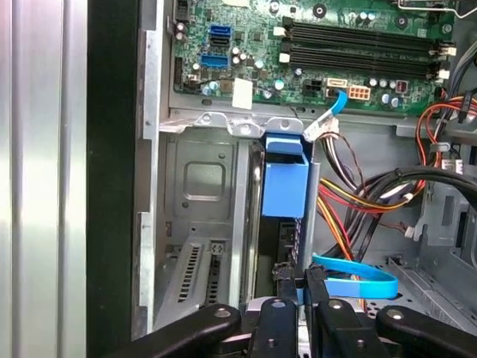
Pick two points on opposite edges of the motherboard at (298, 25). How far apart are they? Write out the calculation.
Physical span ≈ 24.8 cm
Edge pixels: (174, 21), (451, 32)
Span in pixels = √((451 - 174)² + (32 - 21)²) = 277 px
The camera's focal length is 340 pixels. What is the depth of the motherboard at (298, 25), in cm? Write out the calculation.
Depth = focal length · physical span / span in pixels = 340 · 24.8 / 277 = 30.4 cm
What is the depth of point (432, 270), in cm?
32.2
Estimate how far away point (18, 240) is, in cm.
30.8
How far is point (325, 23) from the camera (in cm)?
29.6
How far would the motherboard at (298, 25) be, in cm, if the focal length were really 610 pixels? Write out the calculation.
Depth = focal length · physical span / span in pixels = 610 · 24.8 / 277 = 54.6 cm
